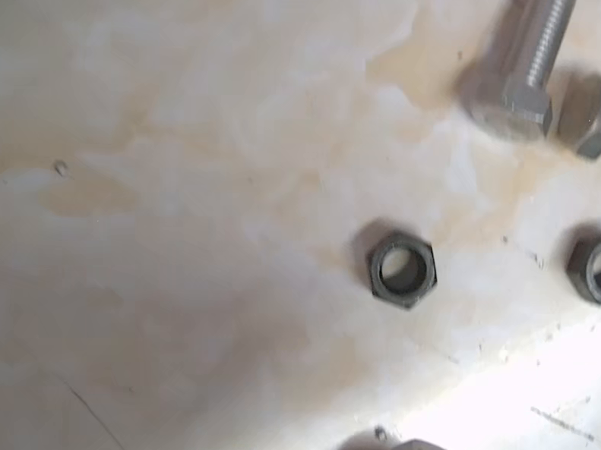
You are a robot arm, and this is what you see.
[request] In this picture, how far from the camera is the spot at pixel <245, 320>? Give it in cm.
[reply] 16.8 centimeters
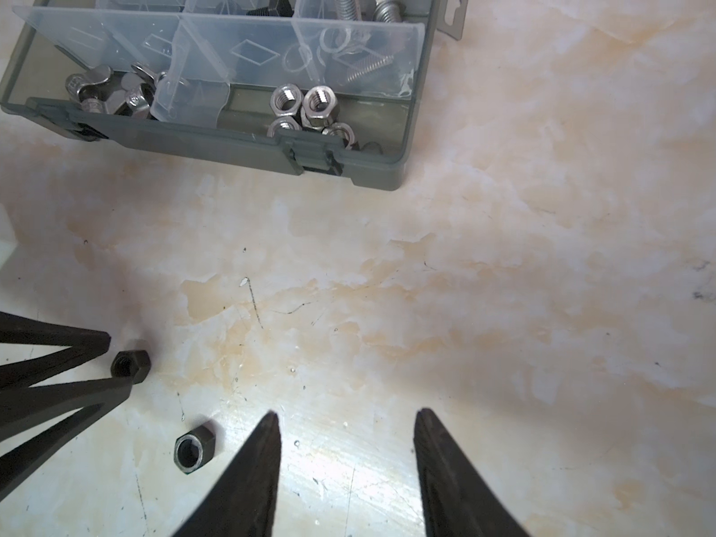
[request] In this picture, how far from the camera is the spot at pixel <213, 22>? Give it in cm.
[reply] 17.1 centimeters
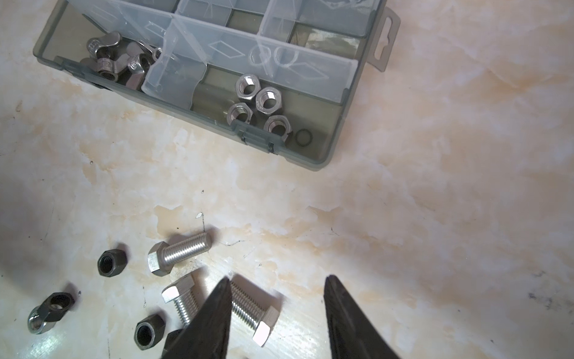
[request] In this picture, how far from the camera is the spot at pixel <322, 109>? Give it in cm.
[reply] 18.7 centimeters
